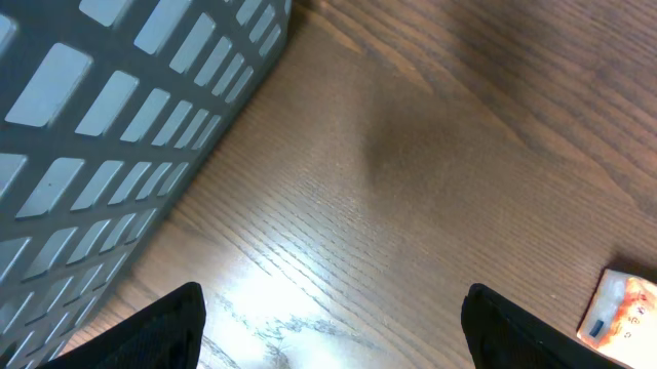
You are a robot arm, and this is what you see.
Q: Measured from the camera, is pixel (442, 289) farther than pixel (237, 32)?
A: Yep
Q: depth of pixel (461, 205)
Use inches.
A: About 9.7 in
Q: What's the straight distance from pixel (237, 32) over to pixel (442, 289) (inches)?
A: About 8.5 in
Q: Find the real distance, not the image one, between pixel (477, 178) and pixel (603, 18). Use inches.
A: About 5.8 in
Q: Distance of pixel (198, 200) from the lens (inches)?
A: About 10.4 in
Q: Taking depth into account, what's the distance between pixel (461, 205) and pixel (198, 200) (inches)?
A: About 8.0 in
